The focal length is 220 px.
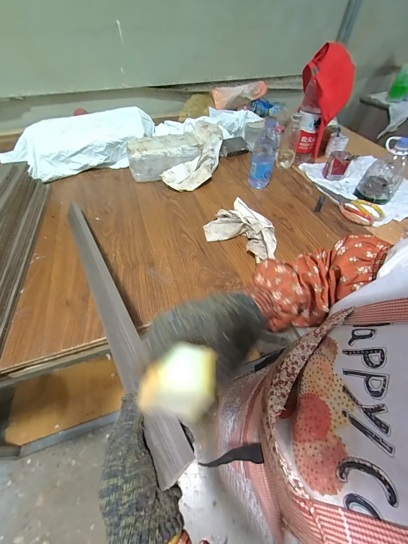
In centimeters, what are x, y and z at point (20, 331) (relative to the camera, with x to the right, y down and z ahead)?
(-35.8, 11.5, 43.1)

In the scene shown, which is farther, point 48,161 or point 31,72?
point 31,72

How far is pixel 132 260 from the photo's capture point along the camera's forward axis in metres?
0.54

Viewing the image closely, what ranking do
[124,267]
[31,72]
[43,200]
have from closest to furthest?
1. [124,267]
2. [43,200]
3. [31,72]

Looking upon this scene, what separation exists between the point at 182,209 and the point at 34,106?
1.00 meters

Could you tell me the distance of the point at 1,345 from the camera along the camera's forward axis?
0.41 meters

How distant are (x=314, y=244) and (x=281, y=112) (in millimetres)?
835

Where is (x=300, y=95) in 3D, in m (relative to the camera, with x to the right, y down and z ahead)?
(0.596, -1.094, 1.365)

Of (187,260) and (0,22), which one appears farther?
(0,22)

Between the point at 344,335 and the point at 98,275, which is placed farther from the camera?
the point at 98,275

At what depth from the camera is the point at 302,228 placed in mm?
624

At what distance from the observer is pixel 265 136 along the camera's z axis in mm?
678

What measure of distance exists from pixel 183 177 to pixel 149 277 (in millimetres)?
429

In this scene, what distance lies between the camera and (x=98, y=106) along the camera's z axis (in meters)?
1.10

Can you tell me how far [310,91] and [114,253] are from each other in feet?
2.68

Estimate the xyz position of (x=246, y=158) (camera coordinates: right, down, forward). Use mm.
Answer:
(169, -457, 887)

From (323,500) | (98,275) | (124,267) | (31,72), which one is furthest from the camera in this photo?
(31,72)

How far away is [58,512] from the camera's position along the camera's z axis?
903 millimetres

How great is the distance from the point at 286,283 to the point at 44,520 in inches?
54.32

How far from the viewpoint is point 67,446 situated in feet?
3.34

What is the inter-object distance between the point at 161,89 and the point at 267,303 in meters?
1.30

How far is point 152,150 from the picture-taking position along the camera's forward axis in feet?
2.31

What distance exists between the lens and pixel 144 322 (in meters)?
0.43
